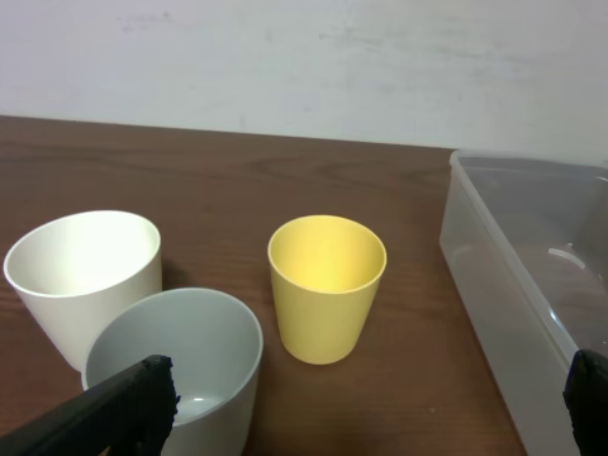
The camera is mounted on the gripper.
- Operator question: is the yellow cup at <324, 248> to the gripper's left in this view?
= yes
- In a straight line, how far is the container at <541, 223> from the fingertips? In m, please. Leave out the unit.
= 0.384
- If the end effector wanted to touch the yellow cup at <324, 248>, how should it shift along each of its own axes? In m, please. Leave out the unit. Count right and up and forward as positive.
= -0.027, -0.073, 0.192
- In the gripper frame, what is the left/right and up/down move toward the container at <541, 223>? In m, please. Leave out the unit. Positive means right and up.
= 0.186, -0.111
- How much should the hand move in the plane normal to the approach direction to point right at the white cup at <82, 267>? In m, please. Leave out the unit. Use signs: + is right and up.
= -0.183, -0.068
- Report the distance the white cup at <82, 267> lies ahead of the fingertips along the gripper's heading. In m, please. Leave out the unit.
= 0.157
